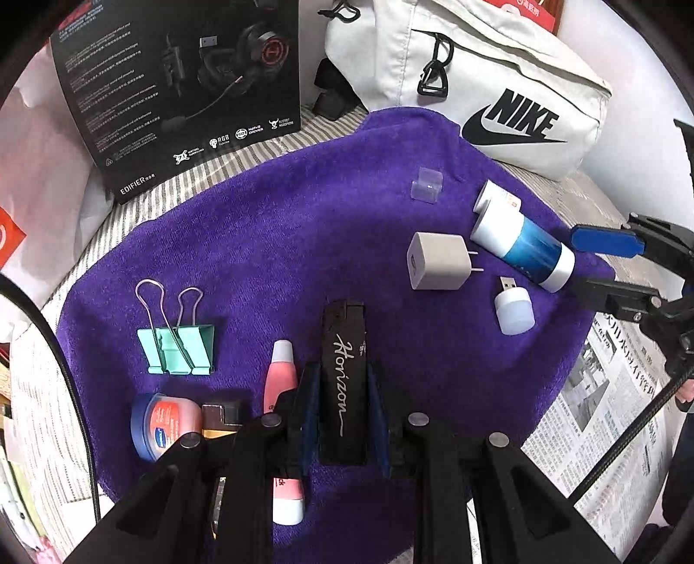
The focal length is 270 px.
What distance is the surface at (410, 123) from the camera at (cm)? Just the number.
18.8
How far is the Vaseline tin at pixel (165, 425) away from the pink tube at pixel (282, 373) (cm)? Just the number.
6.3
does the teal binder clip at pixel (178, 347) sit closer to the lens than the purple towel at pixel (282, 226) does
Yes
